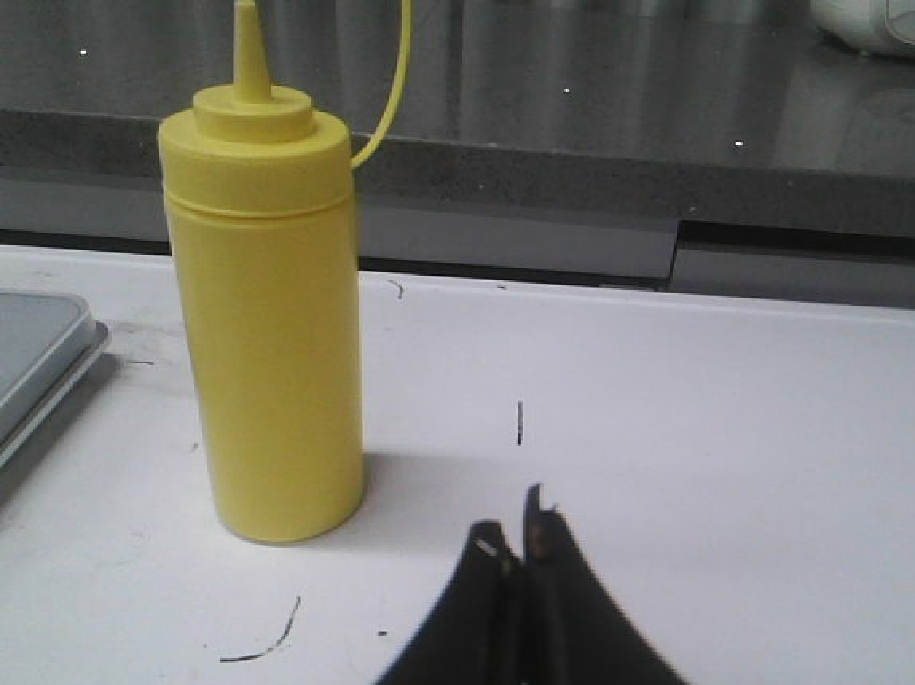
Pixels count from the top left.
Seen in this image, does the scale at pixel x=40, y=359 lie left or right of the gripper?
left
In comparison with the scale at pixel x=40, y=359, is the bottle positioned left or right in the photo?
right
Is 34 cm of forward travel enough to carry the fingertips beyond the point where they line up with the bottle? Answer yes or no.
yes
Would 50 cm of travel straight ahead put the fingertips further forward than the scale at pixel x=40, y=359? Answer yes or no.
yes
